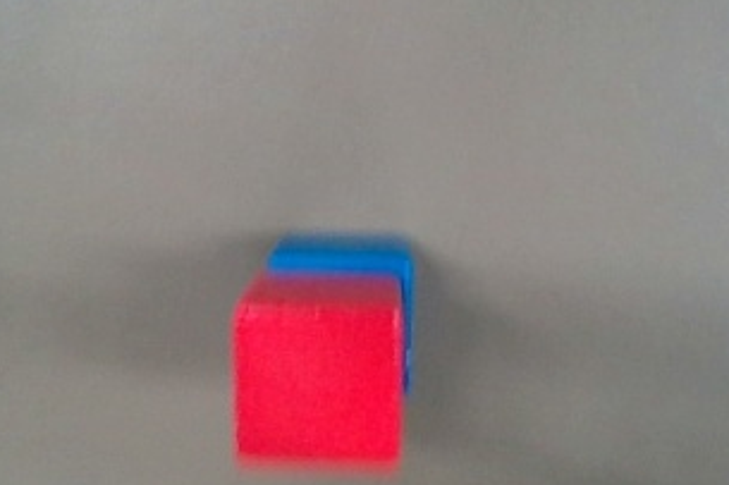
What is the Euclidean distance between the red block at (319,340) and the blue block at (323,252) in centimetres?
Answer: ~7 centimeters
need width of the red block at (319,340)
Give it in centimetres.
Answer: ~5 centimeters
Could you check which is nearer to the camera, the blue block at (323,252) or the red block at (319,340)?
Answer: The red block
